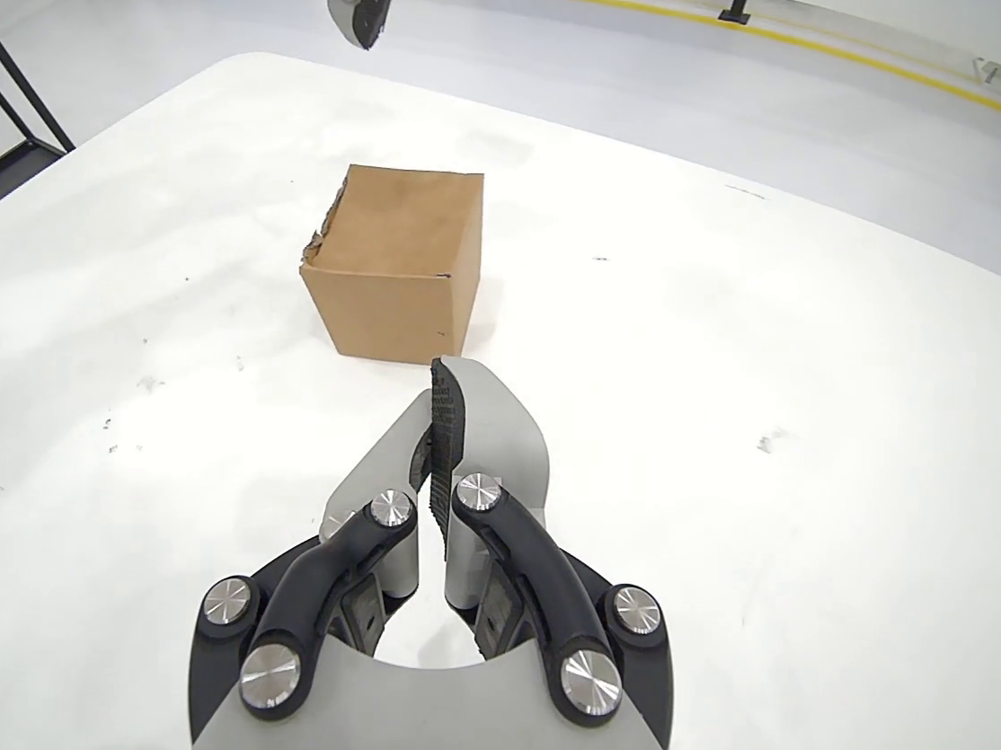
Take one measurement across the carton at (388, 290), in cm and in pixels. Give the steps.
Physical size ~ 11.3 cm
Endpoints: (383, 360), (397, 169)
Apparent size = sqrt((397 - 383)**2 + (360 - 169)**2) = 192 px
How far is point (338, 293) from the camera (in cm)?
23.3
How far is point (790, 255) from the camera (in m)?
0.303
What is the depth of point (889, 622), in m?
0.183
